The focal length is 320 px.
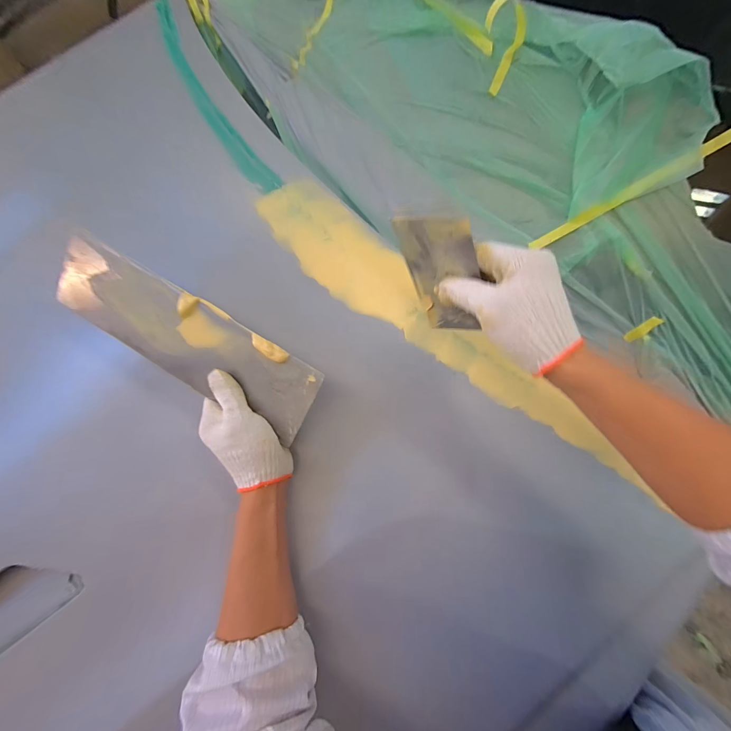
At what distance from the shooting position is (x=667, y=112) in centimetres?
43.2

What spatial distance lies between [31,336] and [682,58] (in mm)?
1016

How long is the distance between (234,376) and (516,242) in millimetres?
467

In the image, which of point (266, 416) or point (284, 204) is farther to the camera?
point (284, 204)

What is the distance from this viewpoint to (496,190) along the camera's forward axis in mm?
504

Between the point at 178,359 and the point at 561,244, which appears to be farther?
the point at 561,244

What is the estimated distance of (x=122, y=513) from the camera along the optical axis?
858 millimetres

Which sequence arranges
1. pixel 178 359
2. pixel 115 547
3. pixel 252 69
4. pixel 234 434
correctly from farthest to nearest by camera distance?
pixel 115 547, pixel 252 69, pixel 178 359, pixel 234 434

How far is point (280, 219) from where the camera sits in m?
0.493

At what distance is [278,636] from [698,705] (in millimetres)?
553

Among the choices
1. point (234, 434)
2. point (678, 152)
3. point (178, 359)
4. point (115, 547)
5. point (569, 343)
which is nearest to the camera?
point (569, 343)

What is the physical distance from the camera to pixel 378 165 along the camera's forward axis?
1.776 feet

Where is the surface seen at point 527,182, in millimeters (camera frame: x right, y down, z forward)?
(250, -281, 488)

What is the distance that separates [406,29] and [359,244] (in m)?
0.372

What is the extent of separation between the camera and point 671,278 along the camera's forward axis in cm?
46.5

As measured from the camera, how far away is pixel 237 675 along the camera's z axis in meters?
0.269

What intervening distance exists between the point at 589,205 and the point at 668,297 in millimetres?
182

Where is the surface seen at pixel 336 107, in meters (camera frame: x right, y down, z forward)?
(-0.051, -0.458, 0.564)

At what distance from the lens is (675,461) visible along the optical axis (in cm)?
24.9

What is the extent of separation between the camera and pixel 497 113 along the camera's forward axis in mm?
494

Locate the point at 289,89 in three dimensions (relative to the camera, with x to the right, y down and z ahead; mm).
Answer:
(-141, -514, 591)

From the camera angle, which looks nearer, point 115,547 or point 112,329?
point 112,329

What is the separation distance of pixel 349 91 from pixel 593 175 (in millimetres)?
426
